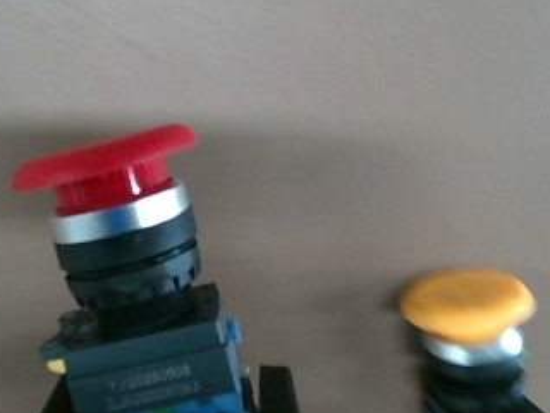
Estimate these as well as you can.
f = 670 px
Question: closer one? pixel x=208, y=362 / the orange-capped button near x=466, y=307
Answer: Pixel x=208, y=362, by the look of it.

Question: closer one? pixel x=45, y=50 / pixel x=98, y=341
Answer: Pixel x=98, y=341, by the look of it.

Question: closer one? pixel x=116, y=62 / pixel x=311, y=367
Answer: Pixel x=116, y=62, by the look of it.

